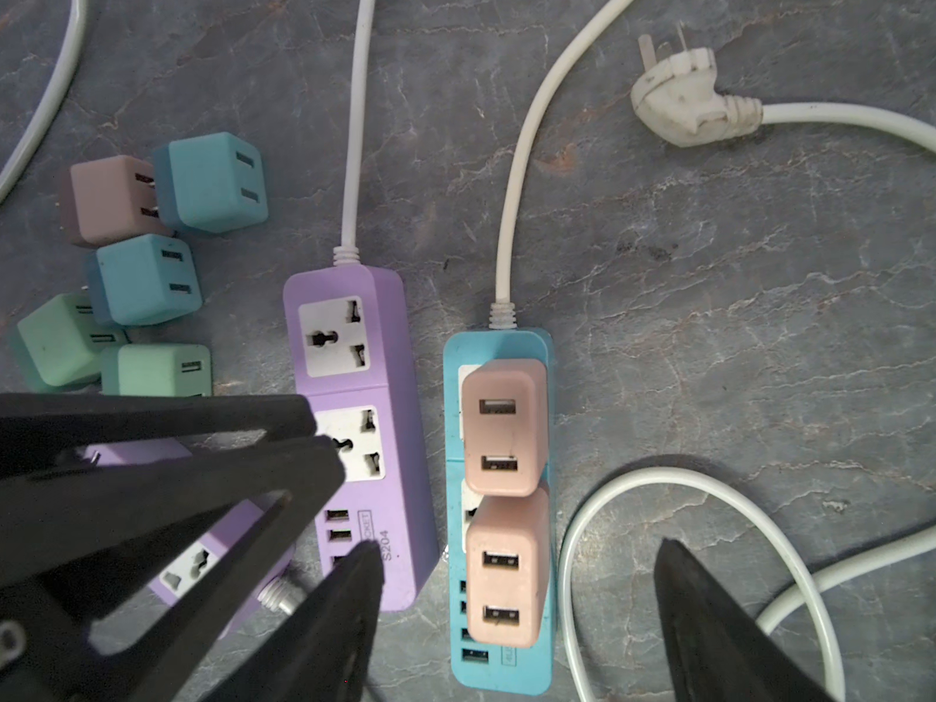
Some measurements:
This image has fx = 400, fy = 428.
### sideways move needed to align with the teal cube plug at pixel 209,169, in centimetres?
16 to the left

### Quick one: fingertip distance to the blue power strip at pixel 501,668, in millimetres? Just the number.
130

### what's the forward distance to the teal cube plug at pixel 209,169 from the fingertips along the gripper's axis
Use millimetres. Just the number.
158

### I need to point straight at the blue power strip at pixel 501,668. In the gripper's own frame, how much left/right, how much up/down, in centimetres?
1 to the left / 12 down

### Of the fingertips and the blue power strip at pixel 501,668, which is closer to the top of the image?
the fingertips

